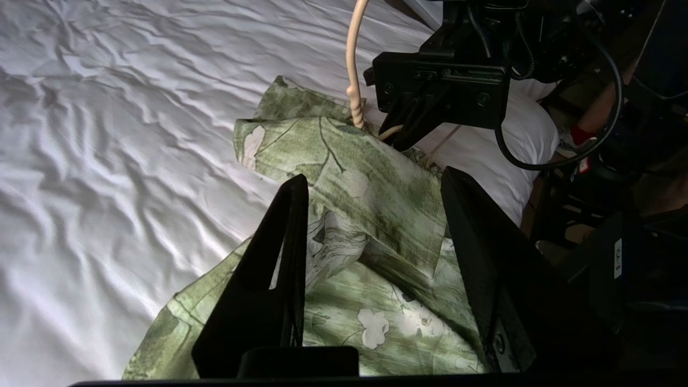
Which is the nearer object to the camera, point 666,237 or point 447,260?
point 666,237

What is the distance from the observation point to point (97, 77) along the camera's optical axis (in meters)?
0.536

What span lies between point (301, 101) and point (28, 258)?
0.408 meters

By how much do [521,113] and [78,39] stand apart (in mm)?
824

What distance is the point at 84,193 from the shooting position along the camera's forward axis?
439 millimetres

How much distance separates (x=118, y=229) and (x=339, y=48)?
0.490 meters

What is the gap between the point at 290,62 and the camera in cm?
62.4

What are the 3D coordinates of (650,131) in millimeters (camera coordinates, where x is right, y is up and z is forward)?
(422, 88, 472)

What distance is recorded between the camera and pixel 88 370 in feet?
1.132

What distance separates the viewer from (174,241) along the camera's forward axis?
41.5 centimetres

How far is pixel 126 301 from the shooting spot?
1.227ft

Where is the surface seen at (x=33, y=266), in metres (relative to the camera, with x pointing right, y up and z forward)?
(-0.352, -0.080, 0.389)

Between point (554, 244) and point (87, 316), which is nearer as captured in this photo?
point (87, 316)

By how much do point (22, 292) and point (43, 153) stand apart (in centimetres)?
18.6

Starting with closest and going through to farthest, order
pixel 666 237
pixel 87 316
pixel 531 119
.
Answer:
pixel 666 237 → pixel 87 316 → pixel 531 119

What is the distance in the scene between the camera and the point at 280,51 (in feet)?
2.068

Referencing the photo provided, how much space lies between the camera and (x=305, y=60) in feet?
2.085

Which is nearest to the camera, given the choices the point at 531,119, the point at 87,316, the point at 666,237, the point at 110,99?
the point at 666,237

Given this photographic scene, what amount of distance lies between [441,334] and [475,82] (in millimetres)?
300

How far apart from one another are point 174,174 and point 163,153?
40mm

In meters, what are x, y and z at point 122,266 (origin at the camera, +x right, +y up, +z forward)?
(-0.250, -0.080, 0.389)

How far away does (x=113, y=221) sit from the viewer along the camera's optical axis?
421 millimetres
